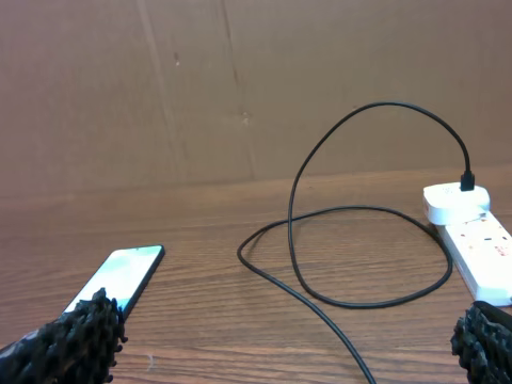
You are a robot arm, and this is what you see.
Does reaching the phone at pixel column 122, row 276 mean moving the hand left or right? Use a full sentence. Horizontally, the phone at pixel column 122, row 276 is offset from the gripper to the left.
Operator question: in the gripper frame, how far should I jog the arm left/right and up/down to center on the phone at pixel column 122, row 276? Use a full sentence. In gripper coordinates, pointing the fingers straight at the phone at pixel column 122, row 276 calls for a shift of 21.2cm left and 19.4cm down.
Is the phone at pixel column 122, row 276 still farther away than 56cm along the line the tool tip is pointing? no
